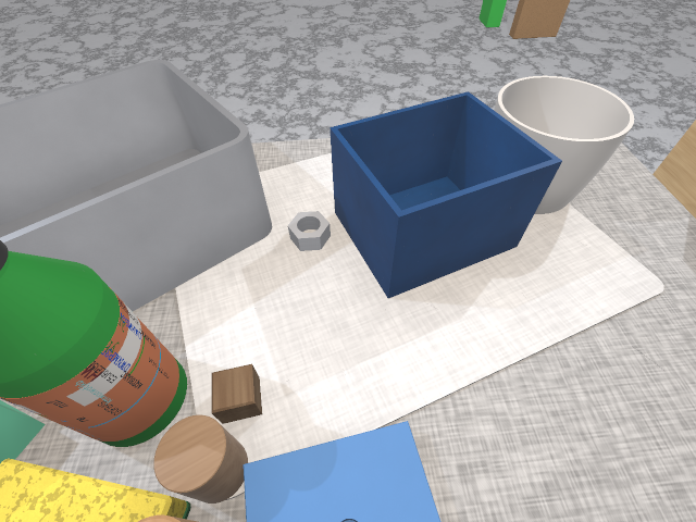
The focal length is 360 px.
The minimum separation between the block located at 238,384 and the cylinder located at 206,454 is 0.8 cm.
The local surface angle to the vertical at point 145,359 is 0 degrees.
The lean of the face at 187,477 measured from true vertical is 90 degrees.
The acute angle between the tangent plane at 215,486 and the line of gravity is 0 degrees.
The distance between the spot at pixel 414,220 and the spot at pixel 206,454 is 17.2 cm.
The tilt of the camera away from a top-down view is 39 degrees.
